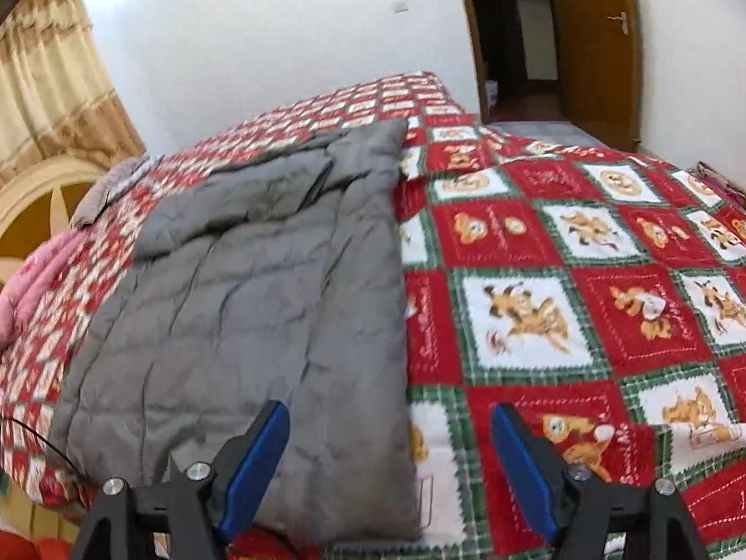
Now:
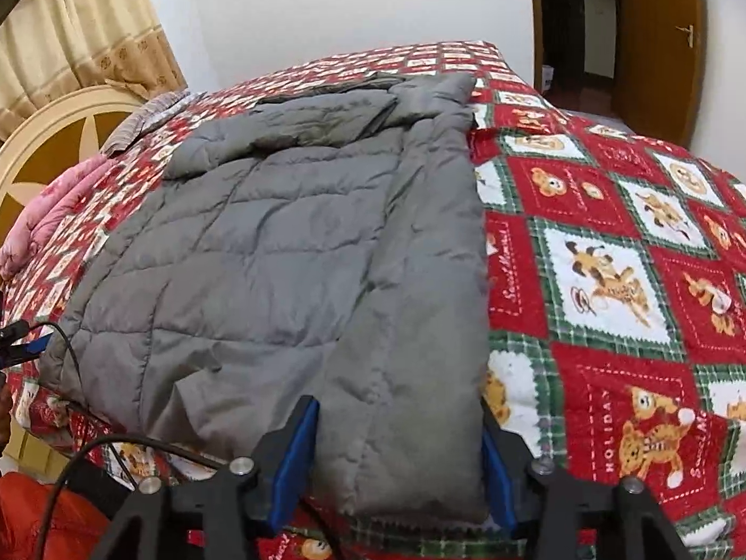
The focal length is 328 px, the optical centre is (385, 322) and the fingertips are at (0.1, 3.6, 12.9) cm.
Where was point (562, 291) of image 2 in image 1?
[478, 338]
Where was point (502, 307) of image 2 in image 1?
[419, 363]
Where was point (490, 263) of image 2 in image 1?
[409, 325]
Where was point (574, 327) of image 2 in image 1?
[488, 370]
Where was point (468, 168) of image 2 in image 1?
[389, 234]
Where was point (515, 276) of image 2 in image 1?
[433, 332]
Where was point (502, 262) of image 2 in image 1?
[421, 322]
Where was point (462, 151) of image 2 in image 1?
[384, 216]
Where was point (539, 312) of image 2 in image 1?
[454, 362]
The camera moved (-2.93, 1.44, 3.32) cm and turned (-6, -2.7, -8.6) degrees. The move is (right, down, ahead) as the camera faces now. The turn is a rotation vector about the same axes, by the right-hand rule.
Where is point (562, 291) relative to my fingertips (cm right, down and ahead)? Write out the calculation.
Same point in image 1: (478, 338)
Lens distortion: too large to triangulate
Depth by eye ≈ 15.2 cm
Right of the camera ≈ 9.2 cm
Down from the camera ≈ -1.6 cm
From the fingertips = (right, down, depth) − fingertips = (9.2, -1.6, 15.2) − (0.1, 3.6, 12.9) = (9.1, -5.2, 2.3) cm
Is that point where the fingertips would close? no
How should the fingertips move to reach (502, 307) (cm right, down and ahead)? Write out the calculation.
Same point in image 1: (419, 363)
Lens distortion: small
Without the rotation = (419, 363) rotated by (6, 2.7, 8.6) degrees = (430, 334)
Disparity in x = 430 − 502 = -72 px
Pixels from centre = 430 − 385 = 45 px
Depth = (focal length × move right − pixels from centre × move ahead) ÷ disparity = (328 × (-2.93) − 45 × 3.32) ÷ (-72) = (-961.04 − 149.4) ÷ (-72) = -1110.44 ÷ (-72) = 15.4 cm
Right of the camera ≈ 5.8 cm
Down from the camera ≈ -0.8 cm
From the fingertips = (right, down, depth) − fingertips = (5.8, -0.8, 15.4) − (0.1, 3.6, 12.9) = (5.7, -4.4, 2.5) cm
Is that point where the fingertips would close? no
